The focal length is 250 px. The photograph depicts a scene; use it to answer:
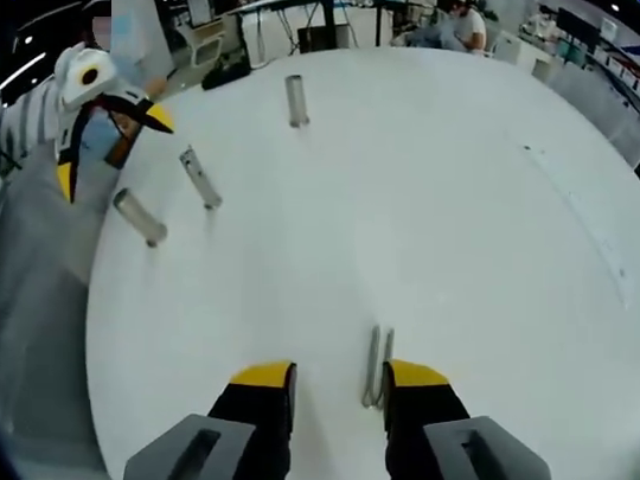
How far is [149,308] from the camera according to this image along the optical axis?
174 millimetres

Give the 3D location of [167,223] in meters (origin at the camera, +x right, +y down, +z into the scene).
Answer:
(-0.156, -0.019, 0.224)

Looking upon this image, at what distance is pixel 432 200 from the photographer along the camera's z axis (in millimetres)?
207

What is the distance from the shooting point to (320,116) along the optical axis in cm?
29.7

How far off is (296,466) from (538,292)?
0.22 metres

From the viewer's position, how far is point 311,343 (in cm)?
15.2

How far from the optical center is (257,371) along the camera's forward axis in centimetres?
9.3

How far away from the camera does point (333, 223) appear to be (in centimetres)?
20.2

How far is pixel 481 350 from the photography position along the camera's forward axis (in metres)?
0.13

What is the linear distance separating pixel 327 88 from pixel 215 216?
27.8 centimetres

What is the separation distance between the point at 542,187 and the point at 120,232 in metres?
0.50

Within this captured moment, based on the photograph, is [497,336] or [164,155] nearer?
[497,336]

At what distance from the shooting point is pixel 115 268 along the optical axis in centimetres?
20.1

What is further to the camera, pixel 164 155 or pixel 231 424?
pixel 164 155

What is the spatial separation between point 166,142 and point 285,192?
25.5 cm

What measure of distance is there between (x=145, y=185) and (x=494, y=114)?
530 mm

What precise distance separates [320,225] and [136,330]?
185 mm

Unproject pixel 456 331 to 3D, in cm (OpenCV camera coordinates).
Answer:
(9.2, 6.1, 14.4)

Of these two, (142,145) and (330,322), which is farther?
(142,145)

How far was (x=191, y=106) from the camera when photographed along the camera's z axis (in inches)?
15.32

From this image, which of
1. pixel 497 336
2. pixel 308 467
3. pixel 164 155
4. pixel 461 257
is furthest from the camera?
pixel 164 155

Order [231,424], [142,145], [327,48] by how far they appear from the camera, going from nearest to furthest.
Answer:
[231,424] < [142,145] < [327,48]

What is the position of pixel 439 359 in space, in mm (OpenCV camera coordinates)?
(76, 77, 136)
